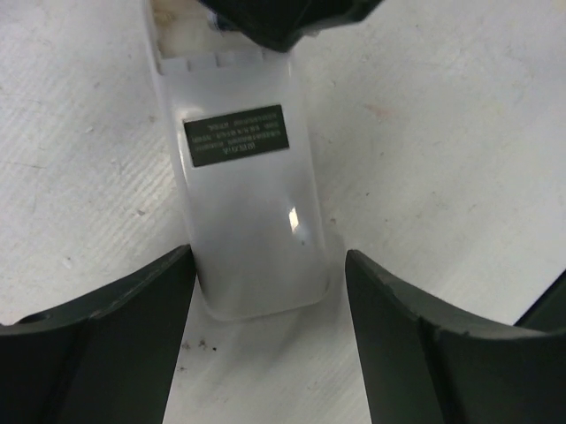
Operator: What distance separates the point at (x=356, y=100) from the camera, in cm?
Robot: It's 15 centimeters away.
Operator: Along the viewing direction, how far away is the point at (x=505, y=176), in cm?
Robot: 16 centimeters from the camera.
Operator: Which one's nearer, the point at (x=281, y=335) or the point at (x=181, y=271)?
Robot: The closer one is the point at (x=181, y=271).
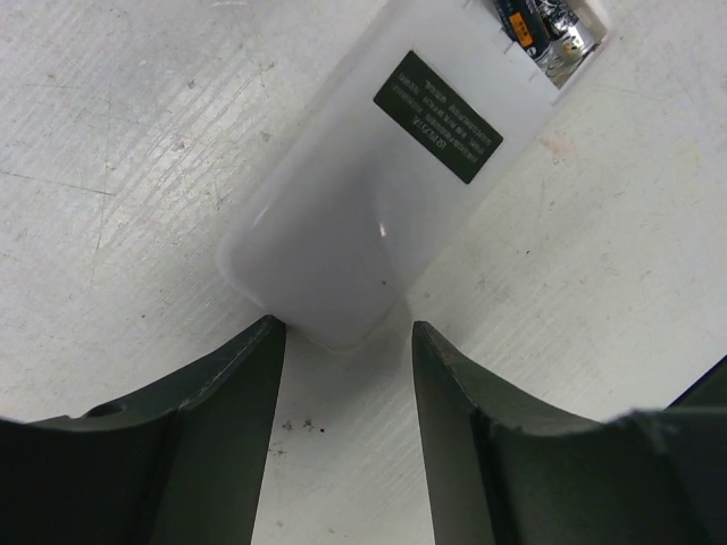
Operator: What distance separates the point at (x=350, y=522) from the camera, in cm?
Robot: It's 18 centimeters away.
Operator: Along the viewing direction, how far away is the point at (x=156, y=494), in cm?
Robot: 6 centimeters from the camera.
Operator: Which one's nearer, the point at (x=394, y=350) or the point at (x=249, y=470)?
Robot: The closer one is the point at (x=249, y=470).
